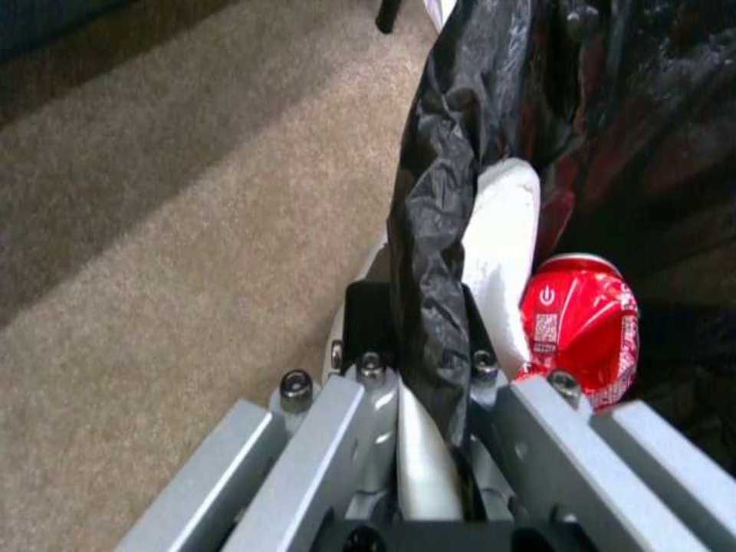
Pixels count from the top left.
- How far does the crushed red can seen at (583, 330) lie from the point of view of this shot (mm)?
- 202 millimeters
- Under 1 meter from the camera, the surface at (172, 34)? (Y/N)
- Y
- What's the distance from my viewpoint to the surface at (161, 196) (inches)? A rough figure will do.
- 14 inches
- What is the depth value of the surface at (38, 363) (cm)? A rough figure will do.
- 29 centimeters
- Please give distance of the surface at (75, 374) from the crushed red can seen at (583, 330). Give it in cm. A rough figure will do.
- 37 centimeters
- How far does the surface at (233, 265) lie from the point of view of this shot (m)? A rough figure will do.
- 0.36 meters
